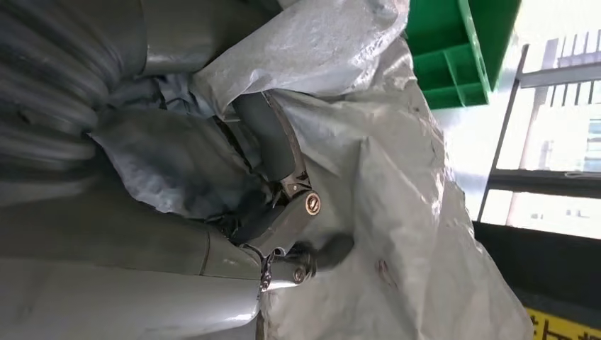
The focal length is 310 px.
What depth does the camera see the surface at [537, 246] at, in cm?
Maybe 18.7 cm.
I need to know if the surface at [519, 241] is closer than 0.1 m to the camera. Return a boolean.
False
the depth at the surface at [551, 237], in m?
0.186 m or so.
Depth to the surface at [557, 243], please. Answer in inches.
Its depth is about 7.2 in.
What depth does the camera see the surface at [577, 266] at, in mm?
Looks like 170 mm.
